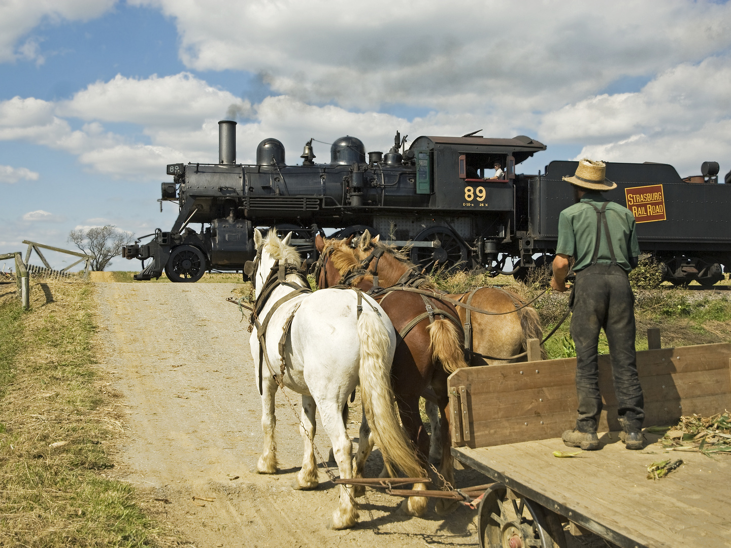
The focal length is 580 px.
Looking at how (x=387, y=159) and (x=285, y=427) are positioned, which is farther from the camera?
(x=387, y=159)

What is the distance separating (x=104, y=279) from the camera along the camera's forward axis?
19055mm

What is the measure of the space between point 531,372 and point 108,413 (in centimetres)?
499

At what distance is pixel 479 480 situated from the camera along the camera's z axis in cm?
489

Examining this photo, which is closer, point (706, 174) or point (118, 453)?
point (118, 453)

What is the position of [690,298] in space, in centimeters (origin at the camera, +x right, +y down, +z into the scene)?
(739, 55, 1308)

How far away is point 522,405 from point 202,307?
9.50m

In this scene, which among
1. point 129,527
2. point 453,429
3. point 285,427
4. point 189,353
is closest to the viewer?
point 453,429

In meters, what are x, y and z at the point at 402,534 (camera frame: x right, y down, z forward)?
(0.26, 1.78, 3.96)

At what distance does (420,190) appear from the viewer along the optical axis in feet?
49.3

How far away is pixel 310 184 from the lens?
49.8 feet

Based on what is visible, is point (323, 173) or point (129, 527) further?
point (323, 173)

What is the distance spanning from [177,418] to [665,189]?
551 inches

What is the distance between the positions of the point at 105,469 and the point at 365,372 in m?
2.58

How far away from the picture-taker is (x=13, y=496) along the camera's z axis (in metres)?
4.03

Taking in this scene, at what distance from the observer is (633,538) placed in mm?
2072

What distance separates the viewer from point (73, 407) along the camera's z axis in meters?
6.41

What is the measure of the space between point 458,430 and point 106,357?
281 inches

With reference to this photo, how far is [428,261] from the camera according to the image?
14.9 metres

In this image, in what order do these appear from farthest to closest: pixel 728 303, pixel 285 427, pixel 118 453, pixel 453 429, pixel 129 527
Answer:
pixel 728 303
pixel 285 427
pixel 118 453
pixel 129 527
pixel 453 429

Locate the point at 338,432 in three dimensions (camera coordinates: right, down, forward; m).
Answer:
(-0.18, 1.07, 3.94)

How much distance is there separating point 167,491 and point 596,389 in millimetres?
3257

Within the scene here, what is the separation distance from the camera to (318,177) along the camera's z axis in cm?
1527
